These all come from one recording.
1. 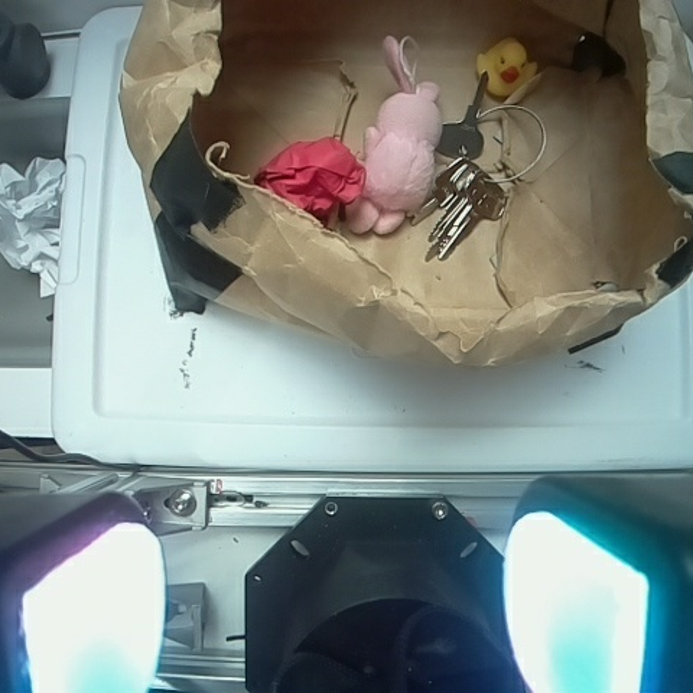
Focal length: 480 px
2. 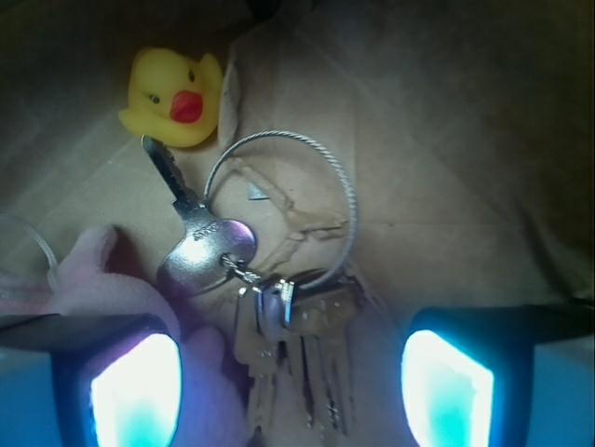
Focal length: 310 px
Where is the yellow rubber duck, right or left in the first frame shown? right
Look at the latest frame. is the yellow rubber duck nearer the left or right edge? left
